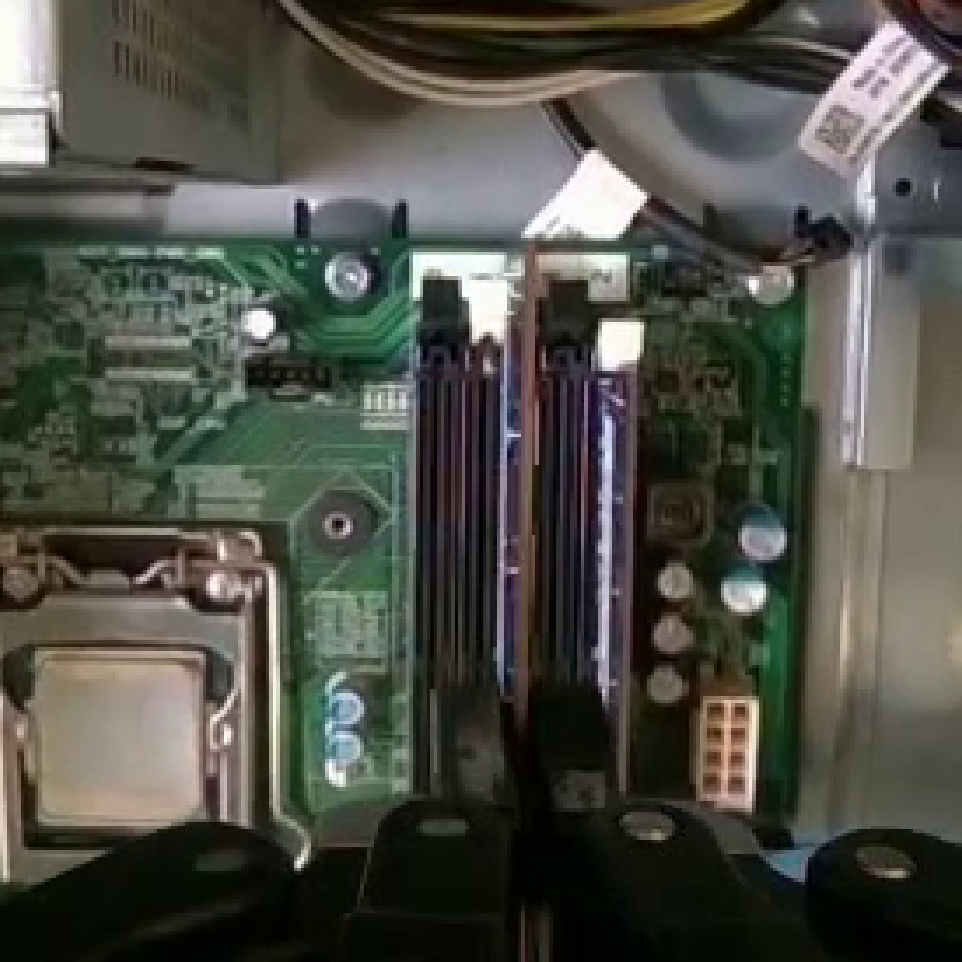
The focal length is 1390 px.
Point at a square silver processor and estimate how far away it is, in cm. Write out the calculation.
Location: (117, 718)
Opposite edges: (29, 739), (208, 739)
Size in pixels = 208 - 29 = 179 px
True size ≈ 3.1 cm
Depth = focal length * true size / size in pixels = 1390 * 3.1 / 179 = 24.1 cm
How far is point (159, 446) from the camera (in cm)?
24.1
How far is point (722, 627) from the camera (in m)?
0.241
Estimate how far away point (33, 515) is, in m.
0.242
